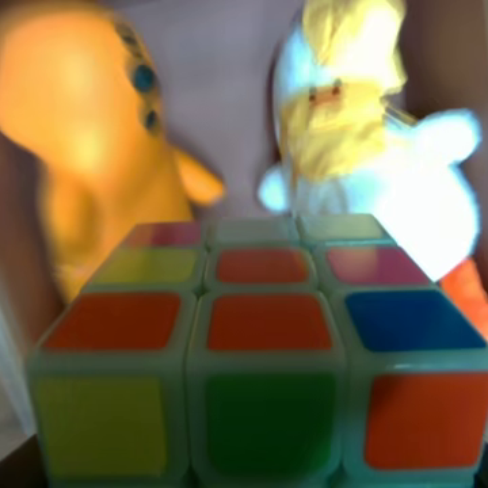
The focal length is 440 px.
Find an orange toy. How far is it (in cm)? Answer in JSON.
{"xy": [68, 80], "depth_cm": 15.3}
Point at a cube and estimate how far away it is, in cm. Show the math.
Location: (107, 358)
Edges: (30, 387), (183, 387)
Apparent size = 183 - 30 = 153 px
Physical size ~ 2.0 cm
Distance from the camera = focal length * physical size / apparent size = 440 * 2.0 / 153 = 5.8 cm
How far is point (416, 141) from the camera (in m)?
0.171
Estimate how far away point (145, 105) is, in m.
0.164
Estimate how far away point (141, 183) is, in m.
0.169
